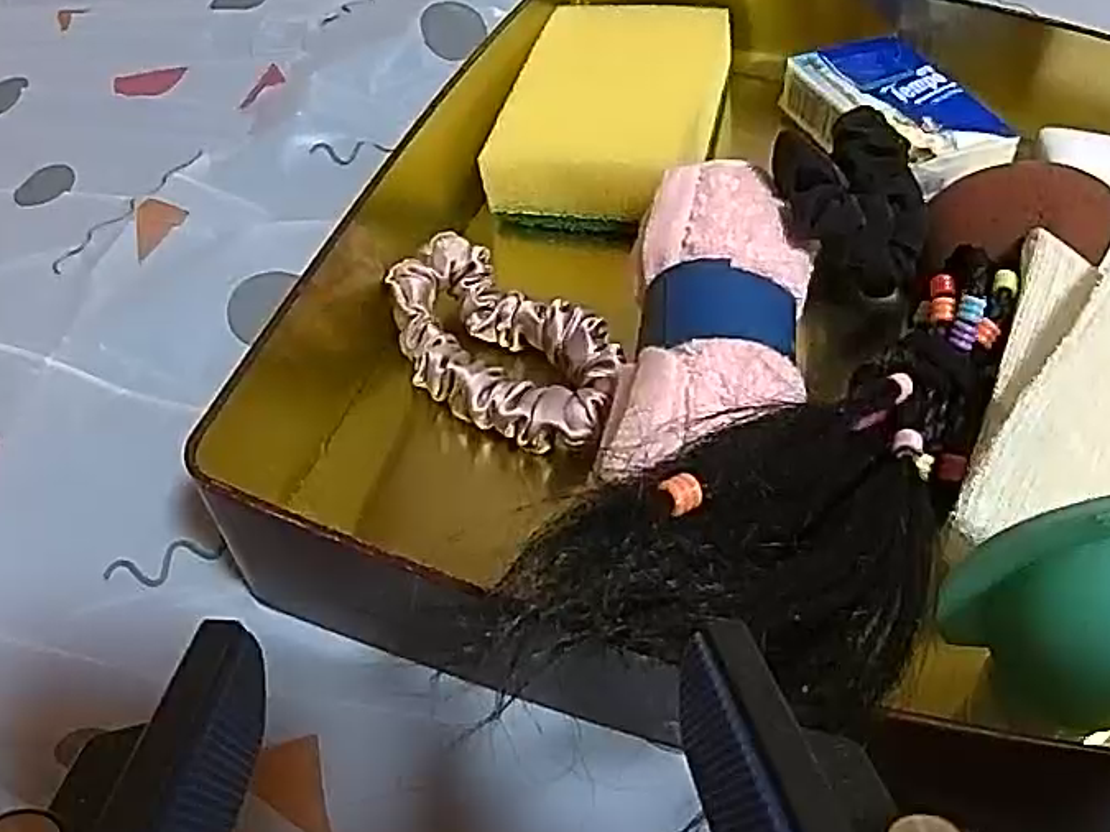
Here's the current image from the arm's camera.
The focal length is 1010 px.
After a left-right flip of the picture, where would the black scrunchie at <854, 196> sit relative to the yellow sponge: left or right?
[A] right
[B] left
[B]
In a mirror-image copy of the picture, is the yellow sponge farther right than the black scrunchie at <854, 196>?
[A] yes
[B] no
[A]
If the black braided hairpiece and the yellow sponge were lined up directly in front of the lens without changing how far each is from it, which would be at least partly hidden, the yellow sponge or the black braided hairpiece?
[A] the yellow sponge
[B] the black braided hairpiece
[A]
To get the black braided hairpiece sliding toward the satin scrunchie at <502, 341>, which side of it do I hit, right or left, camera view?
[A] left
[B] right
[B]
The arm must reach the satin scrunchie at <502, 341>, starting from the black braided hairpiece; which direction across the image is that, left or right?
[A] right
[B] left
[B]
